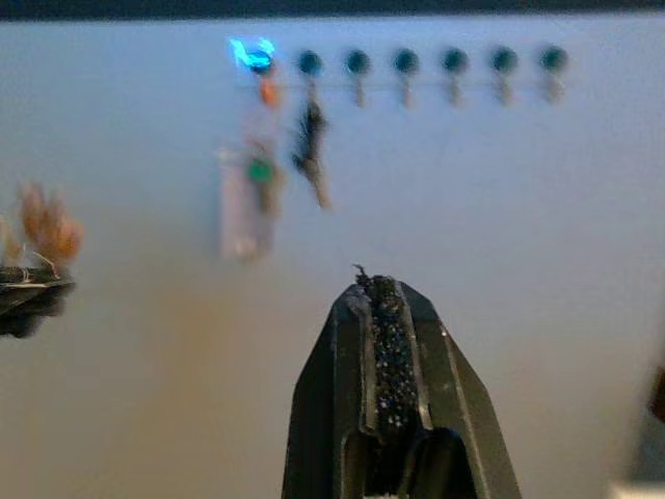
measured distance the surface at column 229, row 41 to the free hook at column 404, row 64 = 16cm
depth reading for the free hook at column 404, row 64 = 38cm
the surface at column 276, row 209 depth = 41cm
straight-line distance the surface at column 348, row 151 to the surface at column 278, row 228 = 10cm
d(the surface at column 211, row 199, the surface at column 473, row 88) = 27cm
the surface at column 318, row 59 camera distance = 38cm
